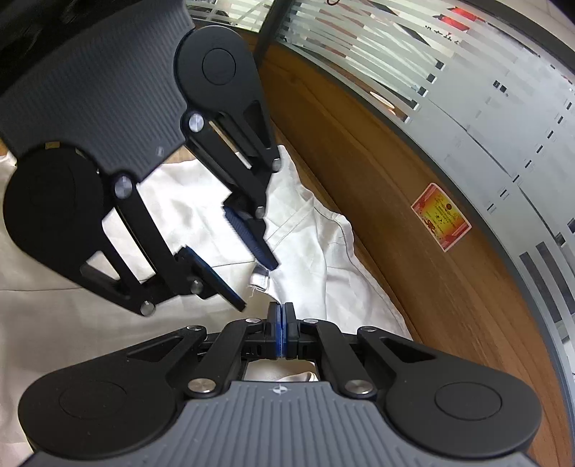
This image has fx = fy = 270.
Tell me how far into the scene the garment at [323, 251] sits, measured from the camera. (Unit: cm) Answer: about 28.6 cm
Ranking pixel [241, 329] and pixel [505, 321] by distance from the camera, which comes out farther? Answer: pixel [505, 321]
Work out how far pixel [368, 205] is from the camera's viewpoint. (Unit: cm) Answer: about 33.5 cm
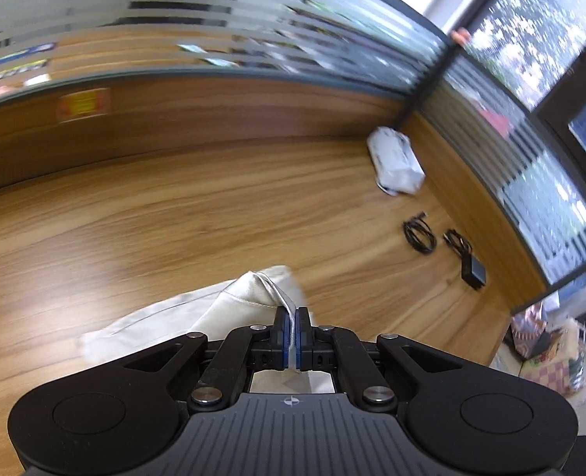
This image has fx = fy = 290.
Tell me how far into the scene pixel [386, 364] sits, measured from the camera. (Unit: cm) Answer: about 8.5 cm
Ranking pixel [145, 315] and pixel [294, 201] by distance from the camera, which comes out farther? Answer: pixel [294, 201]
Work out how far the small black adapter at [473, 274] is from the camera's viewpoint. (Unit: cm) Answer: about 54.7 cm
